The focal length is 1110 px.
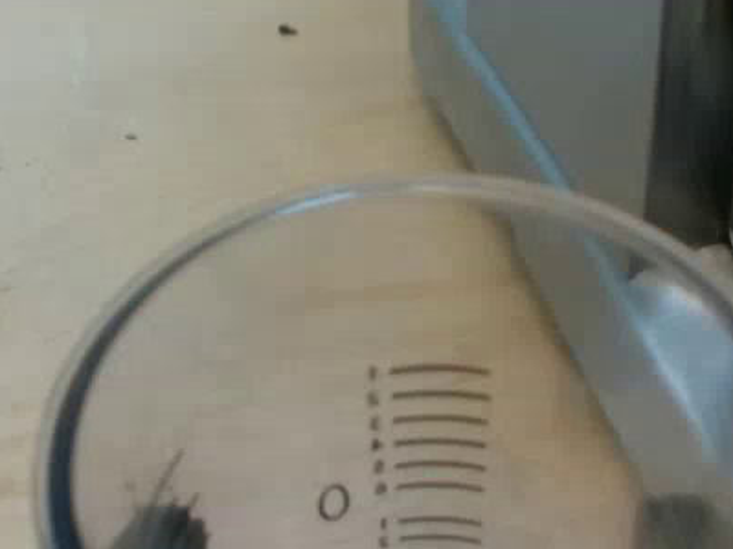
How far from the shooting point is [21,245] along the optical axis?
33.5 centimetres

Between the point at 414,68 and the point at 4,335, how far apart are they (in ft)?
0.56

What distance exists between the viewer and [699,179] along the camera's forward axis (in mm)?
218

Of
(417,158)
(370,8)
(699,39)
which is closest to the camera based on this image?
(699,39)

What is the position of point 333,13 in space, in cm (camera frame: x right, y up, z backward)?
(-1.2, 9.9, -43.1)

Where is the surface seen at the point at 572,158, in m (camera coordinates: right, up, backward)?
(0.046, 0.026, -0.253)

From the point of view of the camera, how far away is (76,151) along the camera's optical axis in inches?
14.62

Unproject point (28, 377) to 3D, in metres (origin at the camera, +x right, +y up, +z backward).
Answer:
(-0.088, -0.027, -0.291)

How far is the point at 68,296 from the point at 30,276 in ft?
0.05

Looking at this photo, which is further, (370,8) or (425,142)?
(370,8)

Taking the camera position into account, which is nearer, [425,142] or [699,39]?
[699,39]

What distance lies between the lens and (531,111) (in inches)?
10.80

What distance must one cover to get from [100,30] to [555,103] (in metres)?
0.23

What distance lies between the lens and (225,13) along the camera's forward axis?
437 millimetres

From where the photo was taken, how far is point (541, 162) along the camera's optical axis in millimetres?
267

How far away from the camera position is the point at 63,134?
379 mm

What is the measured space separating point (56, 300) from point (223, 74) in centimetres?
12.4

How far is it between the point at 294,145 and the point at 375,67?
0.173ft

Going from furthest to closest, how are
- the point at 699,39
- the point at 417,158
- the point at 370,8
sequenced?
the point at 370,8, the point at 417,158, the point at 699,39

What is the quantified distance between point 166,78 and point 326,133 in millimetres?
71

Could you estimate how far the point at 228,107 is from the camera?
0.39 m

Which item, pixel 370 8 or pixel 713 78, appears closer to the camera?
pixel 713 78

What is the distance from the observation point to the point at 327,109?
381mm
